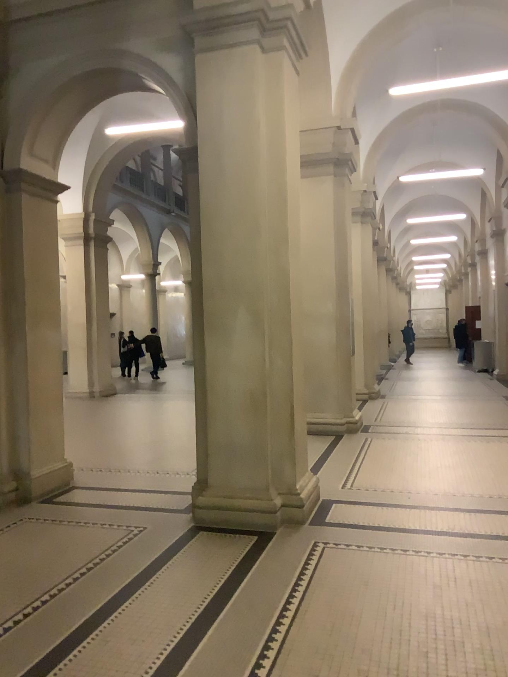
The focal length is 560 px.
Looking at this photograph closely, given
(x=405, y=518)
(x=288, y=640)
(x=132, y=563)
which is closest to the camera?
(x=288, y=640)

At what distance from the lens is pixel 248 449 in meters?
4.59

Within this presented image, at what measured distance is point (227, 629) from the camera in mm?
2992

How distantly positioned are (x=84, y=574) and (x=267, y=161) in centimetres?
343

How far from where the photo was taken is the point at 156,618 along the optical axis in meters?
3.10

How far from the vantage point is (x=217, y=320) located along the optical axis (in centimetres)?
469

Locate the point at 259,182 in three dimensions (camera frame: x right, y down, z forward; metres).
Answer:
(0.05, -1.24, 4.67)

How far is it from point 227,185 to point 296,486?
2606 mm

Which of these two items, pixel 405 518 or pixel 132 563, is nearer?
pixel 132 563

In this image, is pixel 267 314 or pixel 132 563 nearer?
pixel 132 563

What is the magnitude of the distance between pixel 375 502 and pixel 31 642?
2.92m

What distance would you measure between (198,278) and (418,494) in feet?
8.83

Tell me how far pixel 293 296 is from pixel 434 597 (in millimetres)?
2545

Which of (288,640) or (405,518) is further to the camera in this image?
(405,518)

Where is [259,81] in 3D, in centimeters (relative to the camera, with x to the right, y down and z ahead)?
(5, -211, 475)

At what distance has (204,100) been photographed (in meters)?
4.73

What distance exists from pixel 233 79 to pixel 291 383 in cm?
260

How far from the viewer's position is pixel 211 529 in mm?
4484

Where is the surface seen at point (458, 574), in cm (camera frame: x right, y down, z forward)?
(131, 155, 358)

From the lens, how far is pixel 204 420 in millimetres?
4695

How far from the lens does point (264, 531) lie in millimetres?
4363

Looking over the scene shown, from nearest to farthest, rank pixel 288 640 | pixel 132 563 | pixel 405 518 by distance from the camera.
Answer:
pixel 288 640
pixel 132 563
pixel 405 518

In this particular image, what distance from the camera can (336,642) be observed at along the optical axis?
2834 millimetres
